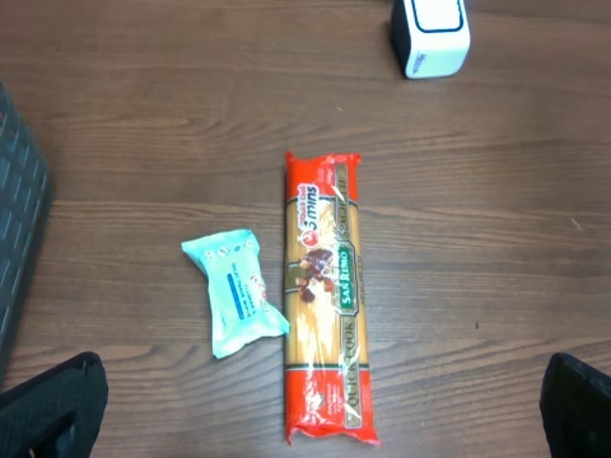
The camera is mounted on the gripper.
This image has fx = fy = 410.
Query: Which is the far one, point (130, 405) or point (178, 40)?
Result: Point (178, 40)
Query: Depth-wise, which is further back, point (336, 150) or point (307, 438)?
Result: Point (336, 150)
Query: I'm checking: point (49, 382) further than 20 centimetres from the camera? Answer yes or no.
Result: No
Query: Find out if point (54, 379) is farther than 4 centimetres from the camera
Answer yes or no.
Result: Yes
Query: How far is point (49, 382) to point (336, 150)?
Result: 48.2 centimetres
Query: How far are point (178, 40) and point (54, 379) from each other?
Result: 59.8 centimetres
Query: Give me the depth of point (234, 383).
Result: 41.1 centimetres
